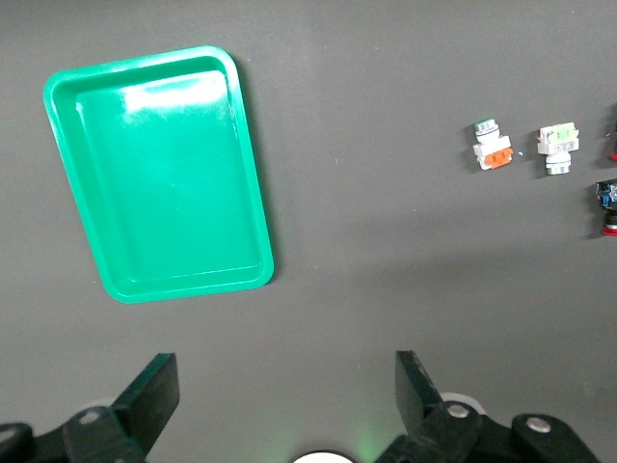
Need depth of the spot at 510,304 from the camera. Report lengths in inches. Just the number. 22.4
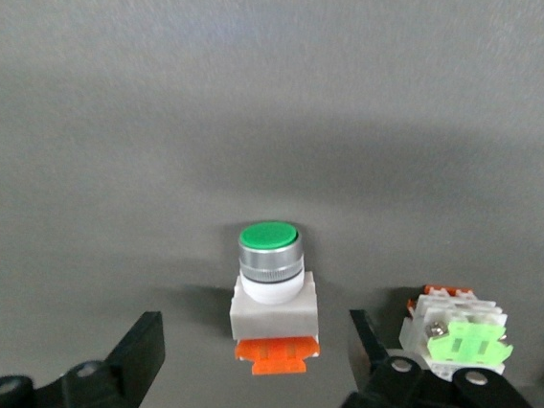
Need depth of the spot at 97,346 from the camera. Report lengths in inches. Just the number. 7.7
